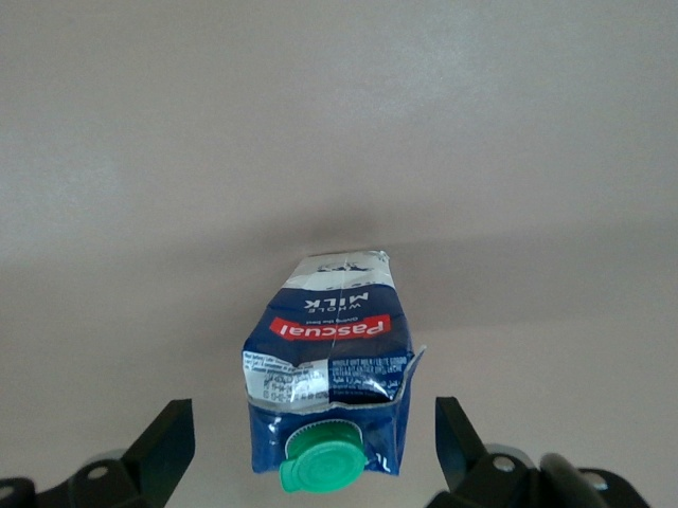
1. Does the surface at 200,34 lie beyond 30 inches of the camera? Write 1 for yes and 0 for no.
0
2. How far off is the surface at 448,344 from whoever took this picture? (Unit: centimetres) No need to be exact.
Estimated at 37 centimetres.
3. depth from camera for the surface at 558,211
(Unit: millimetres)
I'd say 329 millimetres.
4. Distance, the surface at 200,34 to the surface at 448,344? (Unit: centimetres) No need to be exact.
Just about 33 centimetres.
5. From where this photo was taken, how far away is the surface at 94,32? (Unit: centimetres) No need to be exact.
That's 32 centimetres.
